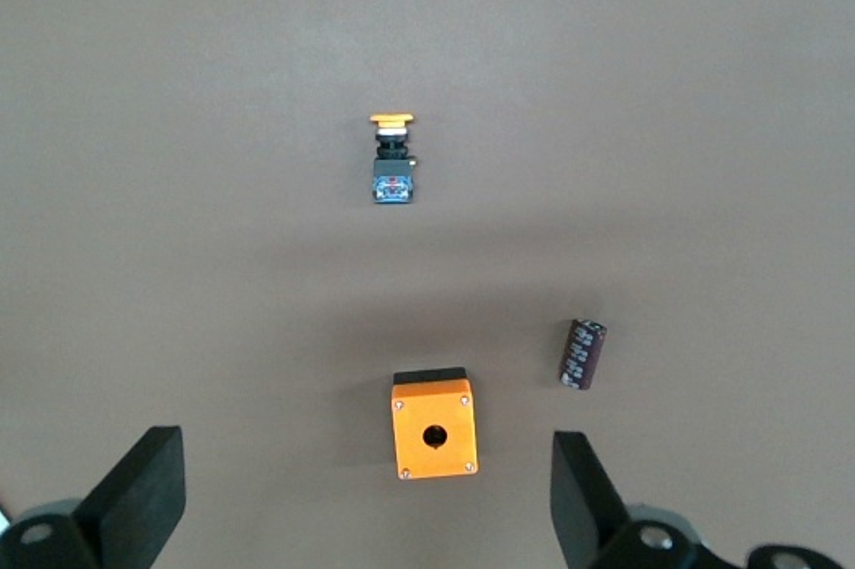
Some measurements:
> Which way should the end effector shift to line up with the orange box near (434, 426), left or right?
Looks like right.
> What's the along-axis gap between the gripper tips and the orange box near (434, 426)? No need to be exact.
39 centimetres forward.
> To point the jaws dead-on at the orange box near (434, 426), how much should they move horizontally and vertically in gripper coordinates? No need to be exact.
Shift 3 centimetres right and 18 centimetres down.
